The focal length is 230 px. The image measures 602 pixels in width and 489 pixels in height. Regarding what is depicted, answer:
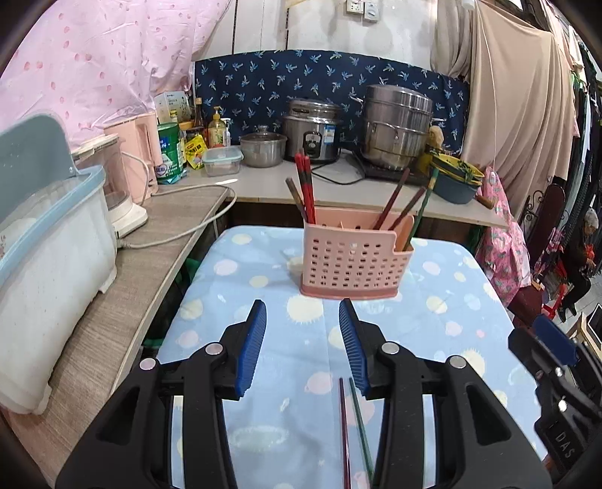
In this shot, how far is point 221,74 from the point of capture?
2.870 ft

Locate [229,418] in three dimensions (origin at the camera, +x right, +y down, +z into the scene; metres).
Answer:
(-0.092, 0.222, 0.221)

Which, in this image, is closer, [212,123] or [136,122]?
[136,122]

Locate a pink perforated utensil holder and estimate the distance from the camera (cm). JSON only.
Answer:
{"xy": [351, 259], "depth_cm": 35.3}

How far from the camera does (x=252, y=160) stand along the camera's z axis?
0.820 m

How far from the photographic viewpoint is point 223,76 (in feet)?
2.898

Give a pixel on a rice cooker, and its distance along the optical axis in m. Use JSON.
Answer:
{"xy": [312, 129], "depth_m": 0.799}

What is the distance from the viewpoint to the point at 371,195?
69.9 centimetres

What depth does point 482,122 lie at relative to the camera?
788mm

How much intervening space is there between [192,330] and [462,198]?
0.938 m

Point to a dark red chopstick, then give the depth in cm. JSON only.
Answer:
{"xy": [344, 432], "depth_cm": 21.4}

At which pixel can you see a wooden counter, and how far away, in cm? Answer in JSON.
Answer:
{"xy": [124, 301], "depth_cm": 27.6}

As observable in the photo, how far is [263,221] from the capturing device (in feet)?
2.511

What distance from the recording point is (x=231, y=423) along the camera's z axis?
0.216 meters

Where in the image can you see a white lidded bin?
(49,271)

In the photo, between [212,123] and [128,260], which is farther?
[212,123]

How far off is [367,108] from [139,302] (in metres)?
0.902

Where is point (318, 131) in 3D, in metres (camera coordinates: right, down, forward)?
(0.064, -0.426, 0.801)

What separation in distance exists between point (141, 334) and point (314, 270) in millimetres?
287

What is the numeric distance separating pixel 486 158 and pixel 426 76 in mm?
536

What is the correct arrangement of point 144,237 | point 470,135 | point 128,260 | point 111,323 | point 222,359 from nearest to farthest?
point 222,359 → point 111,323 → point 128,260 → point 144,237 → point 470,135

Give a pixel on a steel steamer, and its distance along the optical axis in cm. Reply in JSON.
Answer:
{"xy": [395, 127], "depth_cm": 68.8}

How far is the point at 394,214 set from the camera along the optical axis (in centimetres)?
37.3
